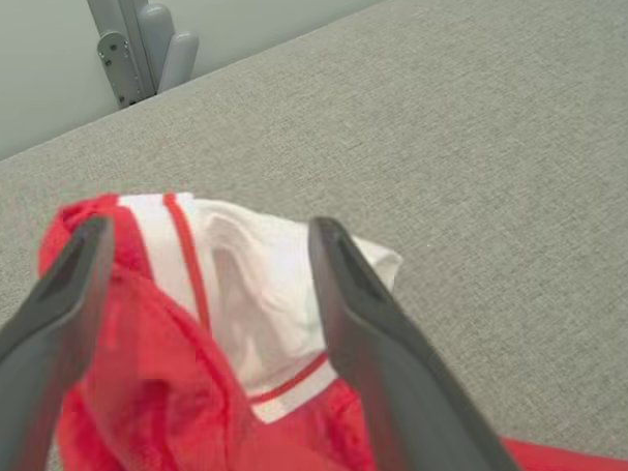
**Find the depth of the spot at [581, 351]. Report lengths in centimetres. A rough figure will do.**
22 cm

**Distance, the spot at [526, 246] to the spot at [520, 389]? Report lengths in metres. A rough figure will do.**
0.06 m

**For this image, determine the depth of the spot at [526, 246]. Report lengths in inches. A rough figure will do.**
10 in

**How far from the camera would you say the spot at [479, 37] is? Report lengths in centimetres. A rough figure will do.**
30 cm

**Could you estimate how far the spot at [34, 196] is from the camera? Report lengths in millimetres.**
219 mm

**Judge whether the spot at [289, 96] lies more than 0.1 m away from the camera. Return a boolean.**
true

